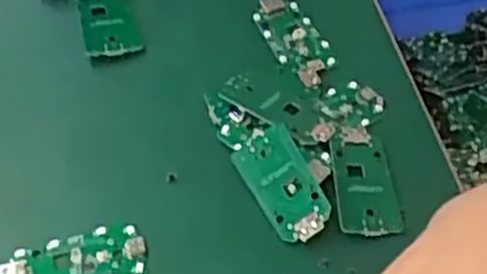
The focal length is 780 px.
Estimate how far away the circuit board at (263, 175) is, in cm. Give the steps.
Opposite edges: (213, 93), (309, 241)
True size ≈ 9.0 cm
Apparent size = √((309 − 213)² + (241 − 93)²) = 176 px
Depth = focal length × true size / apparent size = 780 × 9.0 / 176 = 39.9 cm
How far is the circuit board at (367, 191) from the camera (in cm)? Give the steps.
Opposite edges: (369, 137), (382, 236)
True size ≈ 5.1 cm
Apparent size = √((382 − 369)² + (236 − 137)²) = 100 px
Depth = focal length × true size / apparent size = 780 × 5.1 / 100 = 39.8 cm
